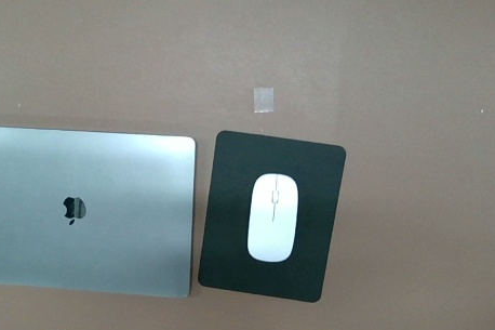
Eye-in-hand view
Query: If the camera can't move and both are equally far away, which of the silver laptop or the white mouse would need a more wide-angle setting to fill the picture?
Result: The silver laptop
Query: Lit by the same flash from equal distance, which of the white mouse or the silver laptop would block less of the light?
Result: The white mouse
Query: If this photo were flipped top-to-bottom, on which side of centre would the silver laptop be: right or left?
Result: Left
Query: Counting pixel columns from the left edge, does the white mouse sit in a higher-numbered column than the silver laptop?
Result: Yes
